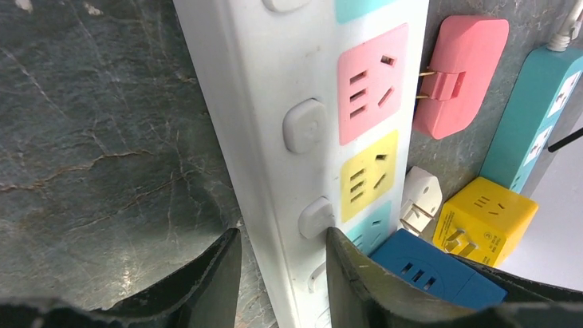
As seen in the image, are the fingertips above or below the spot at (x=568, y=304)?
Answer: Above.
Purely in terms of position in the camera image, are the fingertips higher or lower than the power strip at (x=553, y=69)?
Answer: Lower.
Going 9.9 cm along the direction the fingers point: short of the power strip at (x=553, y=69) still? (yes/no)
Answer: Yes.
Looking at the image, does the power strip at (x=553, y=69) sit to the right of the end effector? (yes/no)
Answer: Yes.
